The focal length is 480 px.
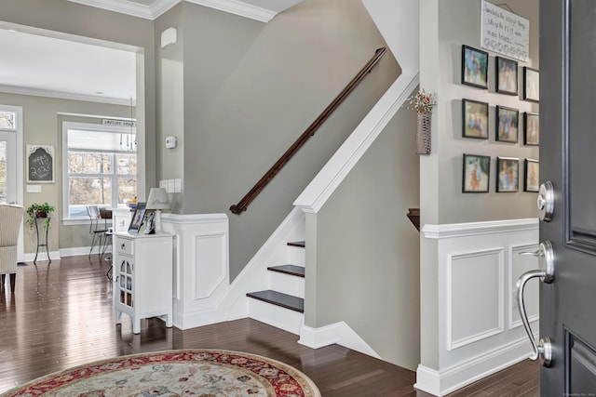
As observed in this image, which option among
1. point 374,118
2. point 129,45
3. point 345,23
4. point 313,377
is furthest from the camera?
point 345,23

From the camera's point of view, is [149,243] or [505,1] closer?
[505,1]

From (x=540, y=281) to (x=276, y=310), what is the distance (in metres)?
3.24

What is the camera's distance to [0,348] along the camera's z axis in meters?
3.45

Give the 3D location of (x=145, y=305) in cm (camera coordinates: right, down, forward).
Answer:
(-123, 86, 386)

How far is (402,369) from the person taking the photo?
3.09 m

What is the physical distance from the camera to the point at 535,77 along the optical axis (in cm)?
337

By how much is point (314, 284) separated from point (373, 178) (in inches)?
37.8

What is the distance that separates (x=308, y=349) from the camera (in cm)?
343

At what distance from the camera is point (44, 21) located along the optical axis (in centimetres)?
391

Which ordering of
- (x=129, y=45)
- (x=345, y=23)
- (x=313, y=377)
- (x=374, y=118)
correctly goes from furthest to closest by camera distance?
(x=345, y=23) → (x=129, y=45) → (x=374, y=118) → (x=313, y=377)

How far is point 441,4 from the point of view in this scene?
110 inches

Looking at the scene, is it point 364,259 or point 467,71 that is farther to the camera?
point 364,259

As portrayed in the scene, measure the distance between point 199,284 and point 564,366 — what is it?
140 inches

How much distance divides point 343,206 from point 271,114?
1411 millimetres

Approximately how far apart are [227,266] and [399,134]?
73.7 inches

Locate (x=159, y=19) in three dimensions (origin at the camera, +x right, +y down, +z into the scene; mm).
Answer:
(-1257, -1634, 4355)

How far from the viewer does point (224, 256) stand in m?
4.25

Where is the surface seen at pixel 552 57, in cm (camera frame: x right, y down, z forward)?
(44, -25, 83)

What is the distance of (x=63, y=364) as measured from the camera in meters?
3.11

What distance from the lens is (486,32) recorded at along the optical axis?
10.00ft

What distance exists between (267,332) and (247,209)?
1.14 metres

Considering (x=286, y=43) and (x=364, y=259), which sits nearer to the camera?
(x=364, y=259)
